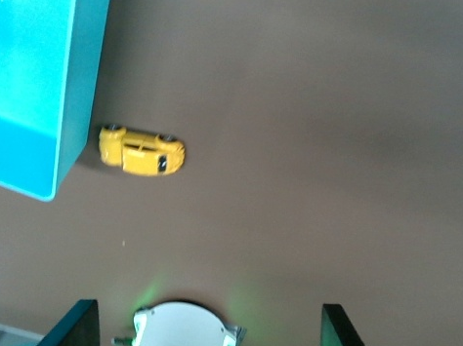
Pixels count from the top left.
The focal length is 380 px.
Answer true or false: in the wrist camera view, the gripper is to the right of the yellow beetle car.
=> True.
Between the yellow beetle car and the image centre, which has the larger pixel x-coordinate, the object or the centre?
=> The centre.
